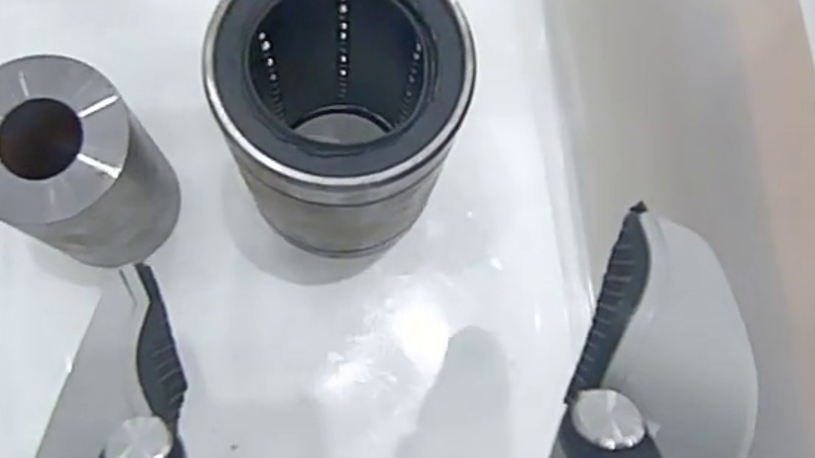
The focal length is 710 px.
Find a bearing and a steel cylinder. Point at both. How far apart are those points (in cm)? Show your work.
Bearing: at (341, 93), depth ≈ 17.5 cm
Steel cylinder: at (59, 153), depth ≈ 15.5 cm
Offset across the image ≈ 6.3 cm
Depth offset = 17.5 - 15.5 = 2.0 cm
Straight-line distance = √(offset across the image² + depth offset²) = √(6.3² + 2.0²) = 6.6 cm
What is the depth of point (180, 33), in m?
0.204
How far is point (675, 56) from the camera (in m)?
0.150
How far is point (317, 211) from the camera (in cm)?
14.6
